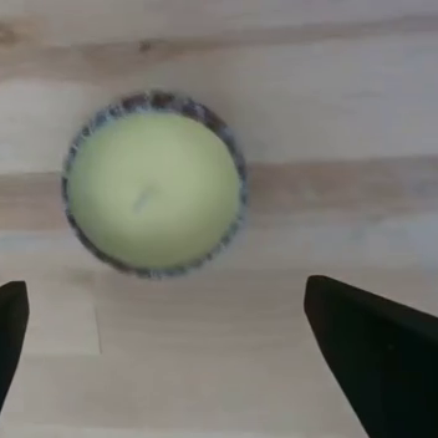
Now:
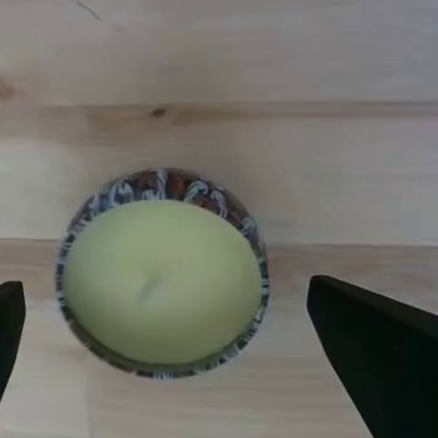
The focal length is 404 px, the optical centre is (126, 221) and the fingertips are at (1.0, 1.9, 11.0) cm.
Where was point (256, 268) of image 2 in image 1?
[235, 171]
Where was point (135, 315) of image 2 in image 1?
[130, 223]
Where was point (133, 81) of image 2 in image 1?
[122, 19]
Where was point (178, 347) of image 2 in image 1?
[169, 250]
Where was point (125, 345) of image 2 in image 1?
[123, 250]
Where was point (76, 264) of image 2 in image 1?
[78, 178]
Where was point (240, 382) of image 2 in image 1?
[225, 284]
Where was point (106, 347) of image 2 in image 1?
[107, 253]
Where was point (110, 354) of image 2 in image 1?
[110, 258]
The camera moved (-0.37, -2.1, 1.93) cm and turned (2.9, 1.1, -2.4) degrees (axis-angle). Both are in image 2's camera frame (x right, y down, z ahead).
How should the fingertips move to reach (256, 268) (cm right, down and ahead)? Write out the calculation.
In image 1: (235, 171)
Lens distortion: small
With the camera's turn undone = (235, 171) rotated by (-2.9, -1.1, 2.4) degrees = (228, 196)
Shift in y = 196 - 268 = -72 px
Pixels from centre = 196 - 221 = -25 px
Depth = (focal length × move down - pixels from centre × move ahead) / shift = (404 × (-2.1) - (-25) × 1.93) / (-72) = (-848.4 - (-48.25)) / (-72) = -800.15 / (-72) = 11.1 cm
Right of the camera = (x - centre x) × depth / focal length = (256 - 126) × 11.1 / 404 = 3.6 cm
Down from the camera = (y - centre y) × depth / focal length = (268 - 221) × 11.1 / 404 = 1.3 cm
Offset = (right, down, depth) - fingertips = (3.6, 1.3, 11.1) - (1.0, 1.9, 11.0) = (2.6, -0.6, 0.1) cm
Would closing now pinch that exact spot? maybe
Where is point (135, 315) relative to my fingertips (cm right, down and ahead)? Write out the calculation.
In image 1: (130, 223)
Lens distortion: small
With the camera's turn undone = (130, 223) rotated by (-2.9, -1.1, 2.4) degrees = (122, 243)
Shift in y = 243 - 315 = -72 px
Pixels from centre = 243 - 221 = 22 px
Depth = (focal length × move down - pixels from centre × move ahead) / shift = (404 × (-2.1) - 22 × 1.93) / (-72) = (-848.4 - 42.46) / (-72) = -890.86 / (-72) = 12.4 cm
Right of the camera = (x - centre x) × depth / focal length = (135 - 126) × 12.4 / 404 = 0.3 cm
Down from the camera = (y - centre y) × depth / focal length = (315 - 221) × 12.4 / 404 = 2.9 cm
Offset = (right, down, depth) - fingertips = (0.3, 2.9, 12.4) - (1.0, 1.9, 11.0) = (-0.7, 1.0, 1.4) cm
Would closing now pinch that exact spot? maybe
